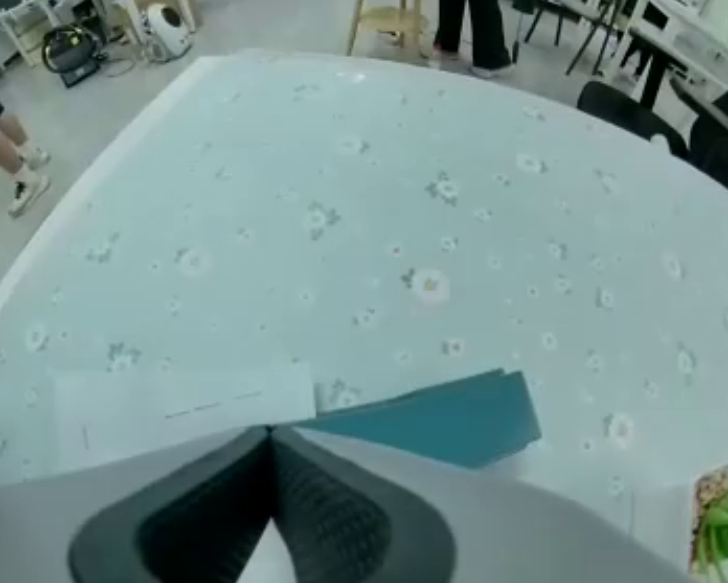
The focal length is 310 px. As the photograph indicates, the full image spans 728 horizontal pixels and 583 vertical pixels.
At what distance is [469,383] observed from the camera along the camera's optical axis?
0.13m

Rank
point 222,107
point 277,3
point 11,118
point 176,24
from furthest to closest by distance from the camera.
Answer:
point 277,3, point 176,24, point 11,118, point 222,107

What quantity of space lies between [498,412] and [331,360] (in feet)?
0.27

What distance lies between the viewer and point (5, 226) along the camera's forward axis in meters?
0.96

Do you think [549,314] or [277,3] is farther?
[277,3]

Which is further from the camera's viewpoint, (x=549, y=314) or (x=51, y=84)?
(x=51, y=84)

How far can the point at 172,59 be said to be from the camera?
1.64 m

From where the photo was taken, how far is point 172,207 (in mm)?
196

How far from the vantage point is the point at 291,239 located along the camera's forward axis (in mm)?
195

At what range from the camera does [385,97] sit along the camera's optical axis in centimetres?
26.8

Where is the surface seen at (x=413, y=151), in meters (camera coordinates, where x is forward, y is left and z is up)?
(0.238, -0.042, 0.107)

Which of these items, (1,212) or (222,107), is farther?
(1,212)

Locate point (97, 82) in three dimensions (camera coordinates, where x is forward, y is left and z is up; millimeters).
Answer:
(1526, 1925, 1638)

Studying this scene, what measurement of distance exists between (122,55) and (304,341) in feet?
10.37

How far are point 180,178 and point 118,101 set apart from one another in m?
2.18

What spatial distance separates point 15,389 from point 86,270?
102 millimetres

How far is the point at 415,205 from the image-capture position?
21.5 cm

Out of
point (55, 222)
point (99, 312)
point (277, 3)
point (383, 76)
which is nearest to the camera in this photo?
point (99, 312)

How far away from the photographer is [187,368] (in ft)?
0.50

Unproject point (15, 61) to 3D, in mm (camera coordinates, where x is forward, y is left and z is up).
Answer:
(1862, 4373, 3166)

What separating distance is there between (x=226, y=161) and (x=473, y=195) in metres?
0.19

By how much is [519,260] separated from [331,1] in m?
3.12

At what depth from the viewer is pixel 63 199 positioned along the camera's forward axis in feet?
0.62
